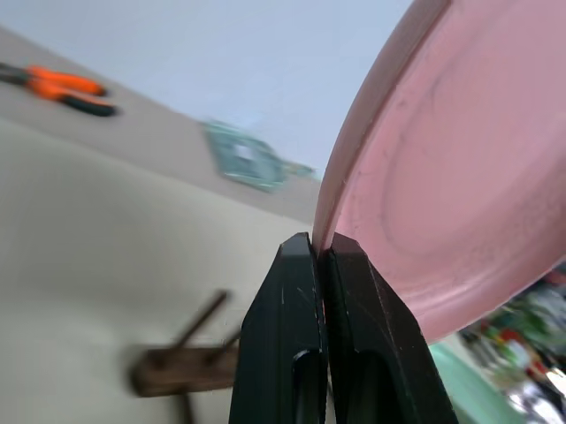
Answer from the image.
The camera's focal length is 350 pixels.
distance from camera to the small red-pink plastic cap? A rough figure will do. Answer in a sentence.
No small red-pink plastic cap in view, so I can't say.
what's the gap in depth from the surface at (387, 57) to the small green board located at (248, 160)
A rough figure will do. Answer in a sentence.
My estimate is 50 centimeters.
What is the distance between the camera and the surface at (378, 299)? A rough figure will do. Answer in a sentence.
It's roughly 7 centimeters from the lens.
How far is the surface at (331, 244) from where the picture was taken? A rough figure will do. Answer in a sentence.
The surface at (331, 244) sits about 8 centimeters away.
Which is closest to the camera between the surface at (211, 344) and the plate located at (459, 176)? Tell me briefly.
The plate located at (459, 176), I think.
